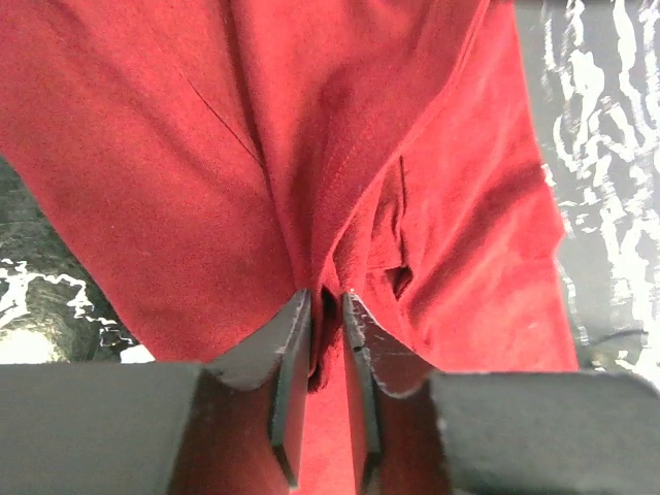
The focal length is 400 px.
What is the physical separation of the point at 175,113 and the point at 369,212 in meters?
0.082

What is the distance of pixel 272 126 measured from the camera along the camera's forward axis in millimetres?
154

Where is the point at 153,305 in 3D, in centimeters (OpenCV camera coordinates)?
(-6.4, 2.0, 14.4)

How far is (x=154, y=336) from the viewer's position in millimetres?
145

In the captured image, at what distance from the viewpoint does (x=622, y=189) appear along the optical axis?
0.307 m

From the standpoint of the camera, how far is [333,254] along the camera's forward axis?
16.2cm

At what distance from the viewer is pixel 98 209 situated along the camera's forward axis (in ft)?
0.436

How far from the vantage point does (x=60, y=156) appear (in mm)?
126

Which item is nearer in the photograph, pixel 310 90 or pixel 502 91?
pixel 310 90

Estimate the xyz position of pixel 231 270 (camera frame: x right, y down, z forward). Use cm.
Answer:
(-3.9, 0.8, 15.6)

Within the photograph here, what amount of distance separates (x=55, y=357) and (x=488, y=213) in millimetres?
211

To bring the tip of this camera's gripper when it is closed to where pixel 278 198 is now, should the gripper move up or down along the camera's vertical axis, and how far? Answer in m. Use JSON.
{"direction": "up", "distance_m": 0.040}

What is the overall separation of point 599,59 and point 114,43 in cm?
29.8

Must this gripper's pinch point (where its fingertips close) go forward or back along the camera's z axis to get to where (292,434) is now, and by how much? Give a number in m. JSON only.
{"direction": "back", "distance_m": 0.047}

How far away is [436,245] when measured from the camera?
204 mm

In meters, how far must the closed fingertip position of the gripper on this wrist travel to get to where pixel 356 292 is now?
0.022

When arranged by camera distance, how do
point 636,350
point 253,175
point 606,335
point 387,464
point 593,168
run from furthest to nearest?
1. point 636,350
2. point 606,335
3. point 593,168
4. point 253,175
5. point 387,464

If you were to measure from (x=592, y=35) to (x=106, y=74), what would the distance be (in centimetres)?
29.4

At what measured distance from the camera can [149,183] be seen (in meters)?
0.139

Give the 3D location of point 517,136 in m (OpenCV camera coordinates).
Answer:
(0.106, -0.066, 0.229)

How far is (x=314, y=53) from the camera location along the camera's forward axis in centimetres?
16.0

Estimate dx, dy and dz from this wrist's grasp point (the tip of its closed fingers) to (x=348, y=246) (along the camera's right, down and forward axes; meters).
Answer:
(0.008, -0.021, 0.013)

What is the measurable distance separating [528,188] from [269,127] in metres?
0.156

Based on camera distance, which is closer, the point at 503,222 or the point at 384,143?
the point at 384,143

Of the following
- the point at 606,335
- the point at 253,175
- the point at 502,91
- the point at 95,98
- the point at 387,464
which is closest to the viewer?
the point at 387,464

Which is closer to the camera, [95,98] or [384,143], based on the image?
[95,98]

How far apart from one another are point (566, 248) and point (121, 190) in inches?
10.97
